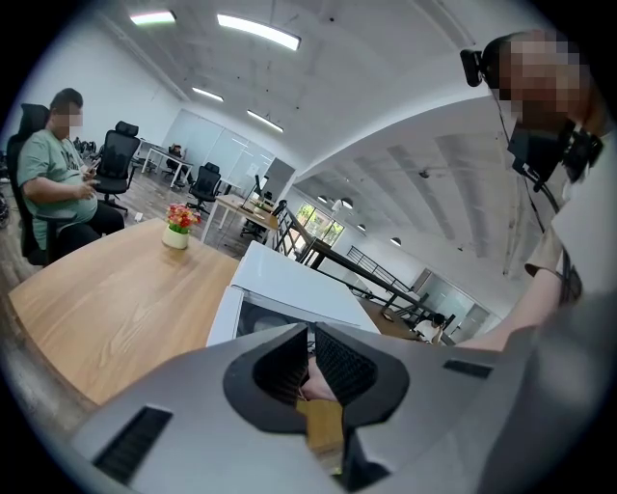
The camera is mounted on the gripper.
Distance of the point at x=186, y=309 from the lens?
The camera is 0.34 m from the point at x=186, y=309.
So how far away from us is the point at x=272, y=294 in this picture?
It's 0.28 m away.
From the viewpoint of this shot, is the point at x=330, y=178 under 8 m away?
Yes.
